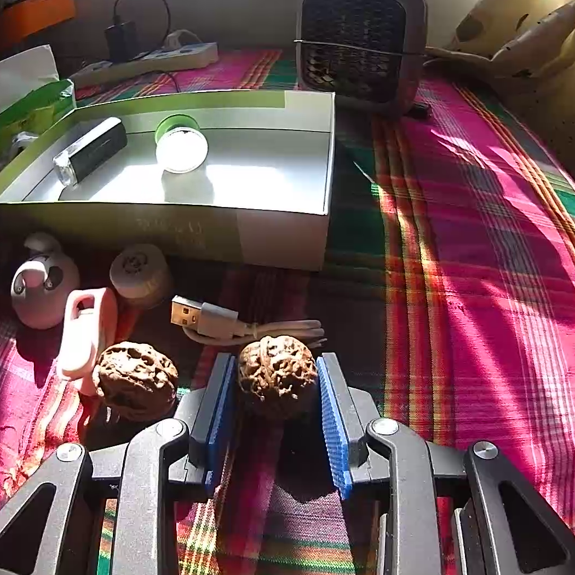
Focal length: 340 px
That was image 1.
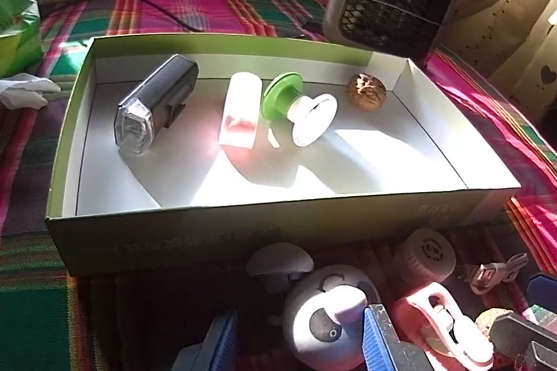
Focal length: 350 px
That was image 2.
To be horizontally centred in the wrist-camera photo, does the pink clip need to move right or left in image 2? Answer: Left
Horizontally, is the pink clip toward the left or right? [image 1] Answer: Left
